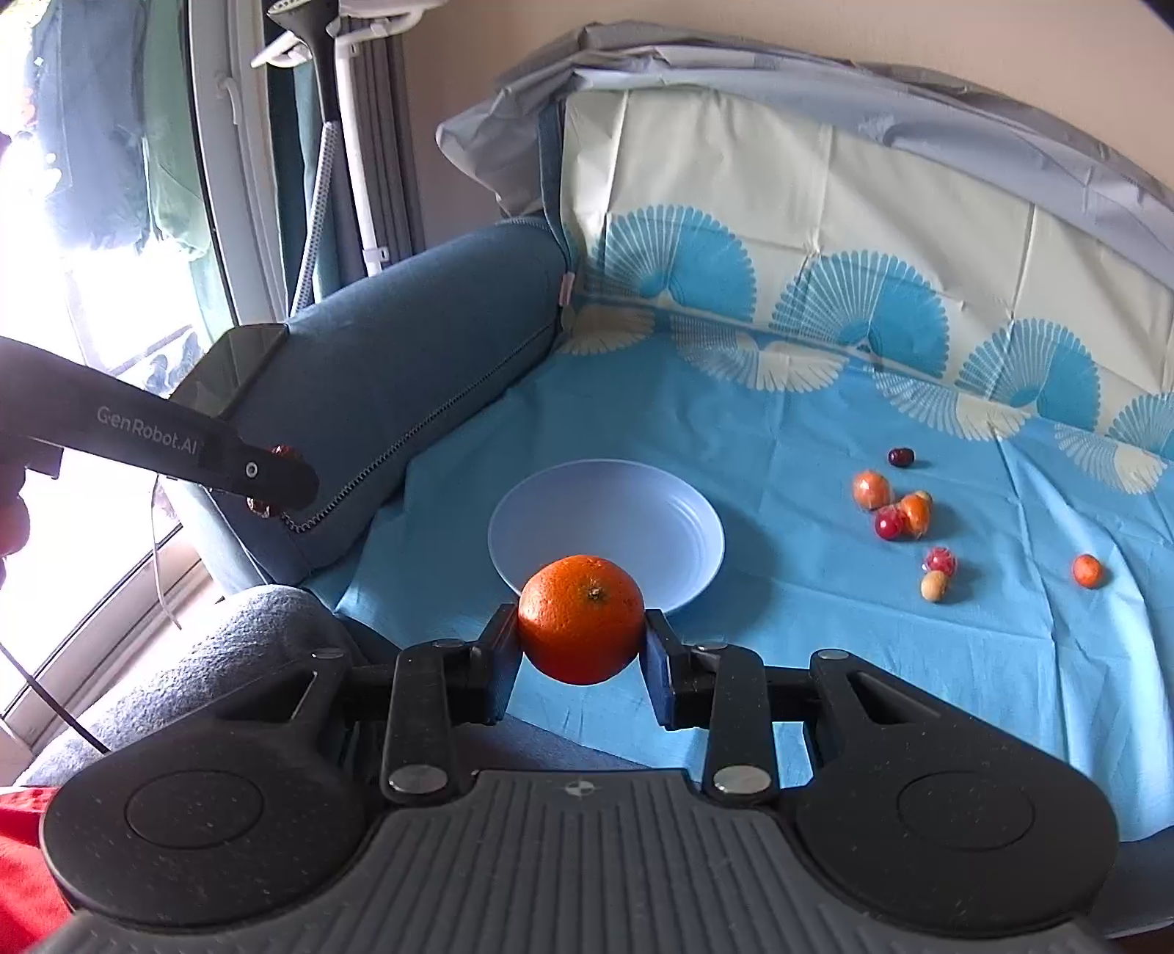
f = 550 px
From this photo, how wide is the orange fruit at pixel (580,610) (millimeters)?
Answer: 31
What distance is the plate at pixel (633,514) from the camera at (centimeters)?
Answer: 50.7
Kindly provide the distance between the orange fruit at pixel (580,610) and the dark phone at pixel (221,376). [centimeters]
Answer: 44.0
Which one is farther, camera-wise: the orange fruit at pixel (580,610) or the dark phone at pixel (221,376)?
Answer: dark phone
